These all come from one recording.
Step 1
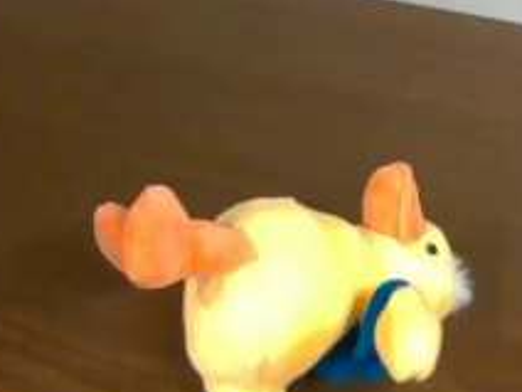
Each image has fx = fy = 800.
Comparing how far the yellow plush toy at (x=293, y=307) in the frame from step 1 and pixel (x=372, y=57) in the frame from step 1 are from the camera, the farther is pixel (x=372, y=57) in the frame from step 1.
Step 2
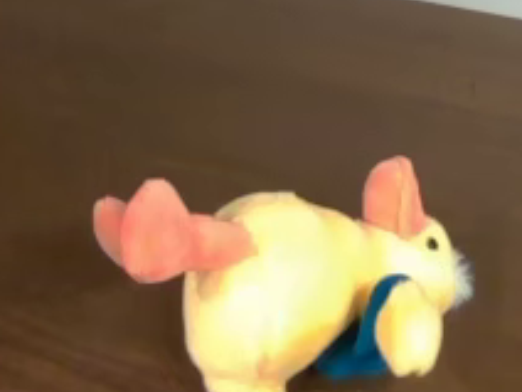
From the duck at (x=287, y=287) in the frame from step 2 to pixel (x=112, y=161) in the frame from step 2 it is 8 inches.
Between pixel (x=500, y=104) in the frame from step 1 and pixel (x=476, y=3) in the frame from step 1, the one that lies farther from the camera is pixel (x=476, y=3) in the frame from step 1.
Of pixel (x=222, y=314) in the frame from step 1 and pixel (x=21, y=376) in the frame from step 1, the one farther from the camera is pixel (x=21, y=376) in the frame from step 1.
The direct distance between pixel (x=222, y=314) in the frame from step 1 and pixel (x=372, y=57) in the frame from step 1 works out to 12 inches.
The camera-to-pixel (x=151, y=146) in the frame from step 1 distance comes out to 18 inches.
